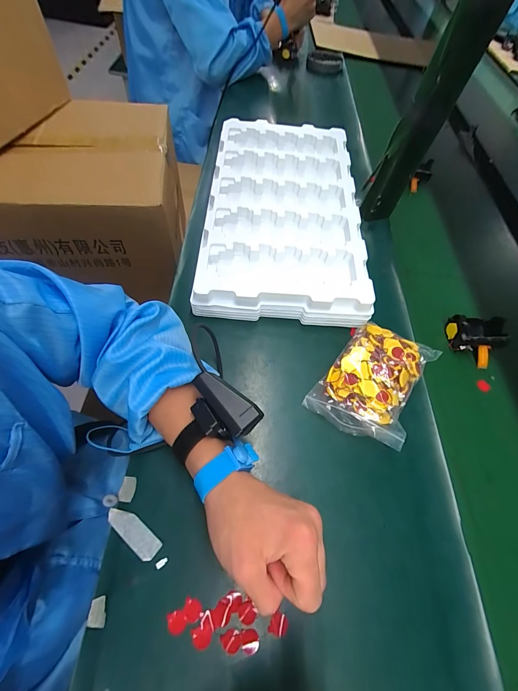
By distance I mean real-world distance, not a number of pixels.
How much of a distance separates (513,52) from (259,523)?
1780mm

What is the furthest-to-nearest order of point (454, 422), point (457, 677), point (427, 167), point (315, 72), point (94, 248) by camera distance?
point (315, 72) → point (427, 167) → point (94, 248) → point (454, 422) → point (457, 677)

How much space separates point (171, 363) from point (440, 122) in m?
0.464

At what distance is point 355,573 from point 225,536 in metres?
0.157

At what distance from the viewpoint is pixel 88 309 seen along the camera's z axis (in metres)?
0.278

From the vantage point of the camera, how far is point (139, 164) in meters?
0.504

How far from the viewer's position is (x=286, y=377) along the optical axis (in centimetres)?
38.0

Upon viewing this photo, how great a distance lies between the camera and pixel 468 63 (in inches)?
13.11

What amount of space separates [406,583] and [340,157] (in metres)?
0.626

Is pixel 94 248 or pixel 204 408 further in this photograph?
pixel 94 248

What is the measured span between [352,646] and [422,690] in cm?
6.1

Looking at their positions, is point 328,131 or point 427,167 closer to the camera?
point 328,131

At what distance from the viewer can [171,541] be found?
28.4cm

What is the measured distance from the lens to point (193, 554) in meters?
0.281

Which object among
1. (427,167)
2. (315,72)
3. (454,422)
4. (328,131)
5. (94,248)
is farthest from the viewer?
(315,72)

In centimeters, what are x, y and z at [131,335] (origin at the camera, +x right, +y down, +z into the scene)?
(-13.9, -1.0, 31.5)

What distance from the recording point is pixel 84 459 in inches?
17.06

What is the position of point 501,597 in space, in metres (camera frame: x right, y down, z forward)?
(0.258, 0.268, 0.307)

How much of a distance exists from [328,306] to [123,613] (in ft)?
1.260

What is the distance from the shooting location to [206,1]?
0.742 m

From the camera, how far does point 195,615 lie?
25.8 cm

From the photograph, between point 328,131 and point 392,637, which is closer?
point 392,637

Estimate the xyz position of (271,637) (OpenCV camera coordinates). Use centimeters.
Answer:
(1.1, 25.9, 25.7)
